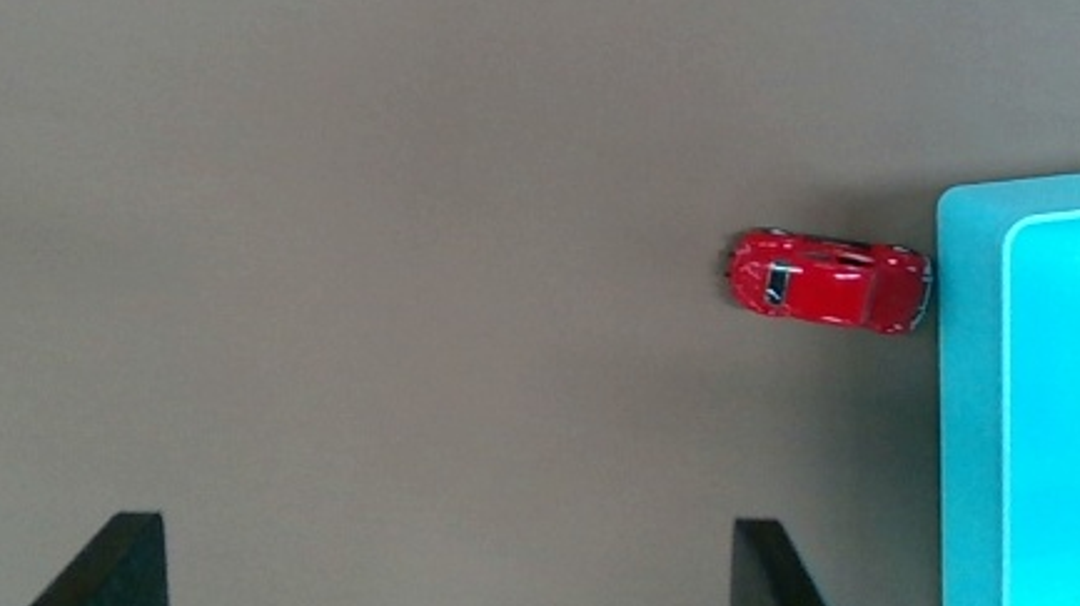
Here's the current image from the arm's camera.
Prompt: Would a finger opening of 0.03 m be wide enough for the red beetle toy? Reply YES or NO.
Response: NO

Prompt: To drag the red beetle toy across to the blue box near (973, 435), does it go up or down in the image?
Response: down

